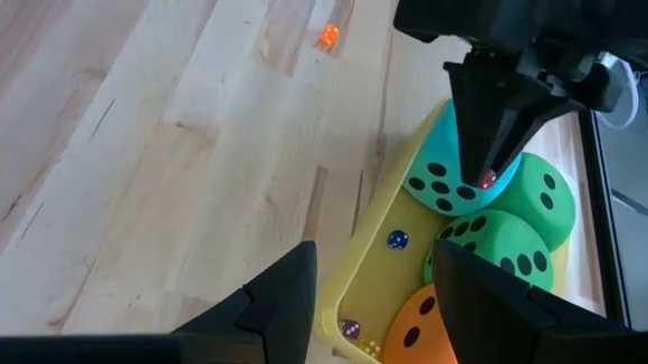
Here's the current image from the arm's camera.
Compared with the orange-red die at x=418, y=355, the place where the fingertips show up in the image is higher.
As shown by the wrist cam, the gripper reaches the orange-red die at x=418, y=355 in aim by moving down.
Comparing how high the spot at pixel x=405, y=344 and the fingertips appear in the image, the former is lower.
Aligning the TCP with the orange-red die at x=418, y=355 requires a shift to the right.
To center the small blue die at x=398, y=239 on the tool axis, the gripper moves 3.6 cm to the right and 9.6 cm down.
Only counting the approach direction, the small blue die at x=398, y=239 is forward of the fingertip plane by 20.8 cm.
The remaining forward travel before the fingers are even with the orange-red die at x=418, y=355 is 10.1 cm.
